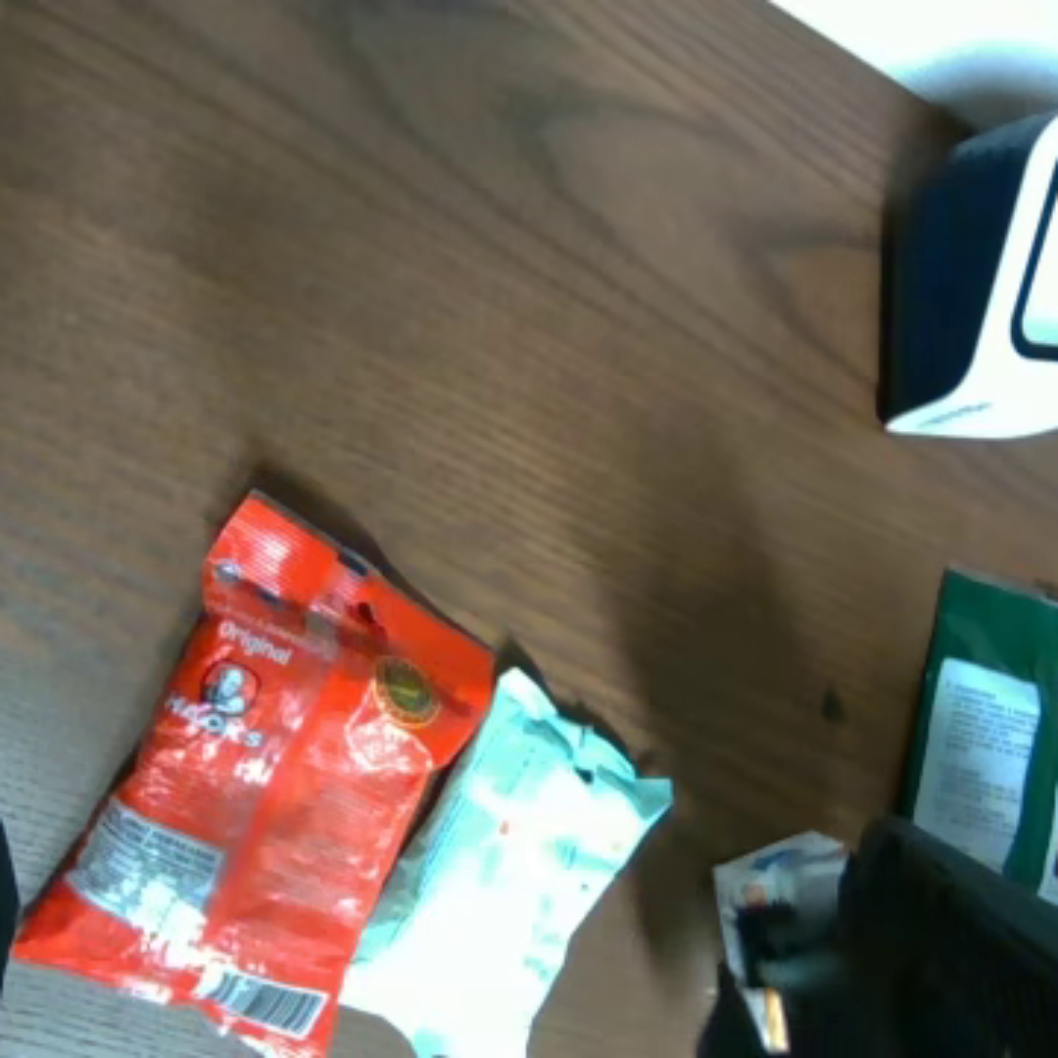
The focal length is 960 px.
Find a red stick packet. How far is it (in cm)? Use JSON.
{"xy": [210, 906], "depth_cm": 29.7}
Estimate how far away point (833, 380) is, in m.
0.415
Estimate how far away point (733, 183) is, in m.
0.400
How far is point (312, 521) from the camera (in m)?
0.343
